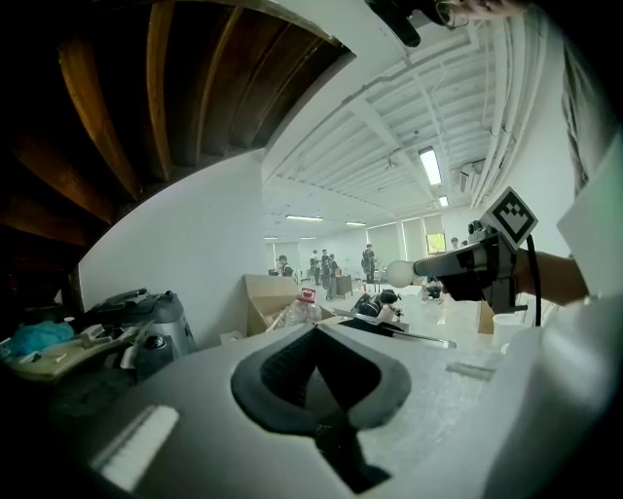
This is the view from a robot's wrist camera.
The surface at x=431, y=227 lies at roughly three hundred thirty-nine centimetres from the camera.
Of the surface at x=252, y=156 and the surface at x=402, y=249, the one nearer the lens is the surface at x=252, y=156.
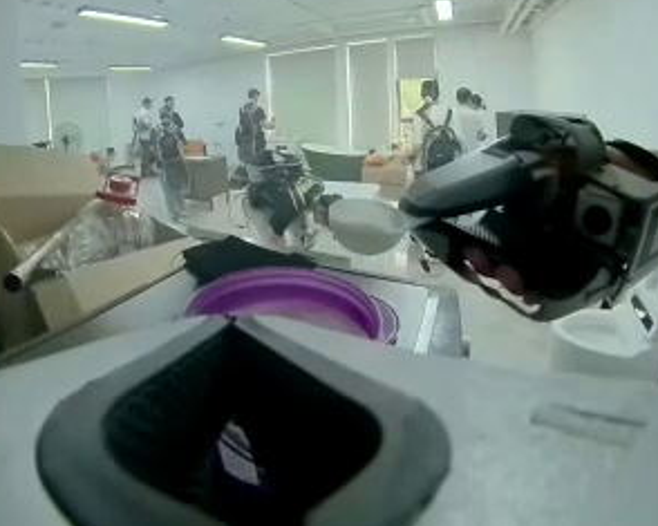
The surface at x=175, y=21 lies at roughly two hundred eighty-nine centimetres from the camera.
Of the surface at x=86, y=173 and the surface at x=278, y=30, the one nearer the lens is the surface at x=86, y=173.
